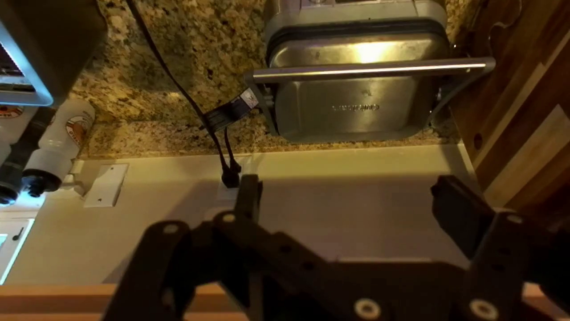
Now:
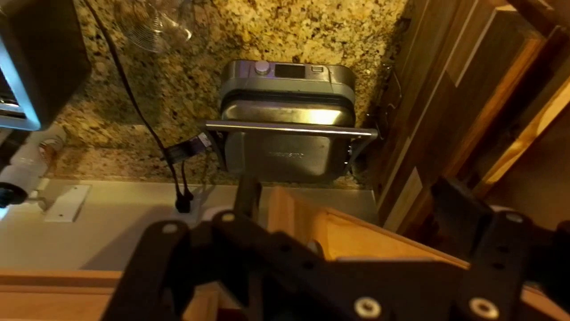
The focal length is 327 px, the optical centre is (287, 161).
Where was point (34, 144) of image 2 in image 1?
[61, 123]
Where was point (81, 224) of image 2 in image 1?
[123, 209]
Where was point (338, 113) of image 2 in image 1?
[428, 42]
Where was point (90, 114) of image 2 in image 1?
[115, 83]
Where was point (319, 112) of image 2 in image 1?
[401, 44]
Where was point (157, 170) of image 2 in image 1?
[197, 141]
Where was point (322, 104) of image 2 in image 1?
[403, 32]
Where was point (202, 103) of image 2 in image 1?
[242, 55]
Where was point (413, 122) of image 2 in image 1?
[551, 39]
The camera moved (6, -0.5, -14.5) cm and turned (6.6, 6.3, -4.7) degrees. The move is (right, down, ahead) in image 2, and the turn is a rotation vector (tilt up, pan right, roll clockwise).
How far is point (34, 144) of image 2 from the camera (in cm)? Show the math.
Match in image 1: (61, 123)
Lens distortion: small
With the camera's turn undone = (61, 123) rotated by (-6.6, -6.3, 4.7) degrees = (9, 138)
Shift in x = 9 - 34 = -25 px
Pixels from centre = 9 - 287 = -278 px
Depth = (focal length × move right - pixels from centre × move ahead) / shift = (327 × 6 - (-278) × (-14.5)) / (-25) = (1962 - 4031) / (-25) = -2069 / (-25) = 82.8 cm
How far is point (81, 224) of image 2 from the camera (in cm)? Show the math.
Match in image 1: (123, 209)
Lens distortion: small
With the camera's turn undone = (123, 209) rotated by (-6.6, -6.3, 4.7) degrees = (65, 236)
Shift in x = 65 - 81 = -16 px
Pixels from centre = 65 - 287 = -222 px
Depth = (focal length × move right - pixels from centre × move ahead) / shift = (327 × 6 - (-222) × (-14.5)) / (-16) = (1962 - 3219) / (-16) = -1257 / (-16) = 78.6 cm
